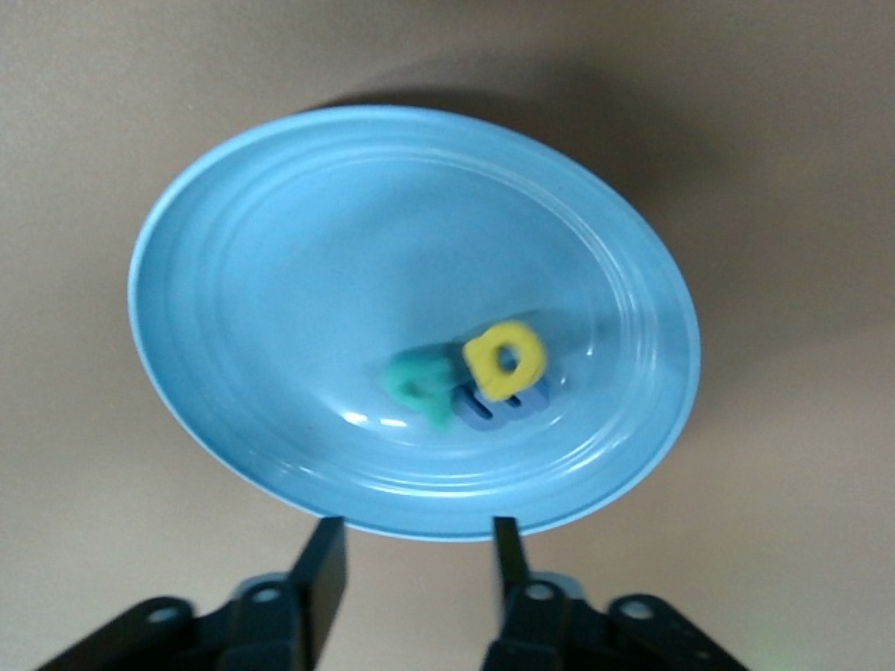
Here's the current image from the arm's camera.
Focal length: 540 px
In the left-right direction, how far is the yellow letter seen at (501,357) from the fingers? right by 2.8 centimeters
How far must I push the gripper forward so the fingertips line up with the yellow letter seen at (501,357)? 3.8 centimeters
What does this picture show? A gripper's two black fingers are next to a blue plate holding a few small colorful pieces, on a plain beige-brown surface.
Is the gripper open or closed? The gripper is open.
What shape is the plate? The plate looks oval.
